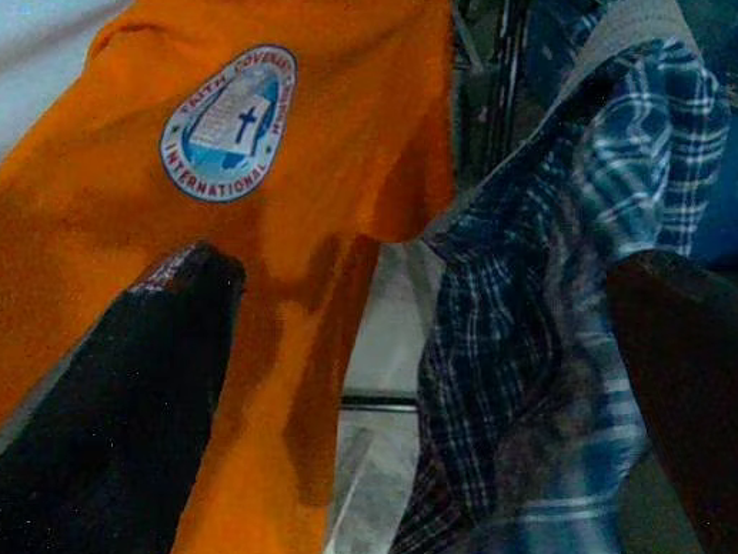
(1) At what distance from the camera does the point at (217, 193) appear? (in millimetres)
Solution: 315mm
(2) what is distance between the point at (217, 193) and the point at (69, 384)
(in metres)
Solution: 0.265m
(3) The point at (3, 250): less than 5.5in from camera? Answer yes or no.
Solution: No
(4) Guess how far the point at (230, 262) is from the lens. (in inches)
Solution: 3.7in
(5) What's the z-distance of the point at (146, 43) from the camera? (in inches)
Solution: 9.8in
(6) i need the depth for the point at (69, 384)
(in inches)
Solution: 2.4in
